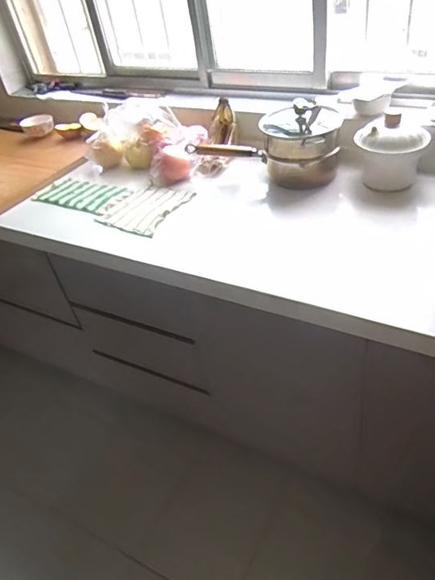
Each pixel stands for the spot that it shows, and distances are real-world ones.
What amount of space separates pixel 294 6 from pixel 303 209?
0.937 metres

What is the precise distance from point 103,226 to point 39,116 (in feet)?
2.808

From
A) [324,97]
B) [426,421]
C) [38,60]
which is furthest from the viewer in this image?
[38,60]

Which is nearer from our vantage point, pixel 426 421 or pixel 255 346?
pixel 426 421

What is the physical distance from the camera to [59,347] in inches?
70.74

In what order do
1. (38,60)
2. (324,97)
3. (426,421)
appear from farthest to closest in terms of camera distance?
(38,60) → (324,97) → (426,421)

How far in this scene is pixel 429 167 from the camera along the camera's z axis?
1146mm

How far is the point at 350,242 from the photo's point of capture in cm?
124.0

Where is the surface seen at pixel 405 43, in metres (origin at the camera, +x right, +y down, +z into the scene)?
(0.542, -0.713, 1.225)

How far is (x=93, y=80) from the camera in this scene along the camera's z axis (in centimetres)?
179.6

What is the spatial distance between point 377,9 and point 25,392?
1.853 metres

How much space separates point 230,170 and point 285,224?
0.799 ft

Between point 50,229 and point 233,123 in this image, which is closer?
point 50,229

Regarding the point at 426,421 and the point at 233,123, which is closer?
the point at 426,421

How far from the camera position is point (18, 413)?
1.907 meters

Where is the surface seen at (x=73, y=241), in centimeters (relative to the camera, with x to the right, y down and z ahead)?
(-36.7, -12.9, 118.7)

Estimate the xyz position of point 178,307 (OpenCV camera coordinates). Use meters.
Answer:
(-0.113, 0.048, 1.345)

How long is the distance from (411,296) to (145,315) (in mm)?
764

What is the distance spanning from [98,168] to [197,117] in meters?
0.416

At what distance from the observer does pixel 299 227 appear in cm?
128.2

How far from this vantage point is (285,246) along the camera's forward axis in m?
1.304

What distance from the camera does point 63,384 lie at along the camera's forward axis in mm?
1861

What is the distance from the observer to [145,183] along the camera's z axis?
1.349 meters
